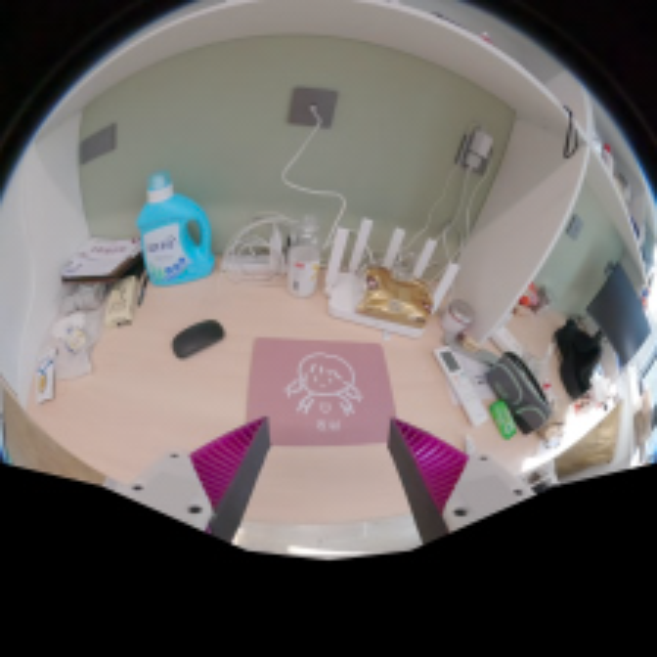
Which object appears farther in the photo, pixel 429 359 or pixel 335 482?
pixel 429 359

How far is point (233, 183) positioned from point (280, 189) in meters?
0.112

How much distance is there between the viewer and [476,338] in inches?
21.93

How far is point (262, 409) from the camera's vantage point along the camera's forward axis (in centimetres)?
40.3

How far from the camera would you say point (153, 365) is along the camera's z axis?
16.02 inches

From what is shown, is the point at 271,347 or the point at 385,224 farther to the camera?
the point at 385,224

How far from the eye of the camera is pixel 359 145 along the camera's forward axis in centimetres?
43.6

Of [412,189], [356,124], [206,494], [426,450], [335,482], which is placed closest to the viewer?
[206,494]

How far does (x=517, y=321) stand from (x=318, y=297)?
0.690 m

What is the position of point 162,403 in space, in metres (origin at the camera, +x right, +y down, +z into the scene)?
(-0.292, 0.133, 0.367)

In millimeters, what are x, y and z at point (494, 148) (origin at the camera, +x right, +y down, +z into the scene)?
(399, -433, 393)

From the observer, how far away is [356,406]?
43.5cm

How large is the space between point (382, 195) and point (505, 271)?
13.10 inches

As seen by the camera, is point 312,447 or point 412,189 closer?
point 312,447

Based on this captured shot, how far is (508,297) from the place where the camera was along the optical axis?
0.456 meters

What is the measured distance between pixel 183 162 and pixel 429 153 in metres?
0.560

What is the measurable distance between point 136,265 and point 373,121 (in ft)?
2.215

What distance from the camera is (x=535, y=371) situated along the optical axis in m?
0.556

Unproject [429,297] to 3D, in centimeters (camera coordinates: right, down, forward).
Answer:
(20.3, -6.1, 48.8)

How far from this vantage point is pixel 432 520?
0.068 metres

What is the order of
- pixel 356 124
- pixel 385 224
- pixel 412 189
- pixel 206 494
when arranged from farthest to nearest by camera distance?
pixel 385 224
pixel 412 189
pixel 356 124
pixel 206 494

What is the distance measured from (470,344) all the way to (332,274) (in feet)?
1.177

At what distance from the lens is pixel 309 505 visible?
1.030ft
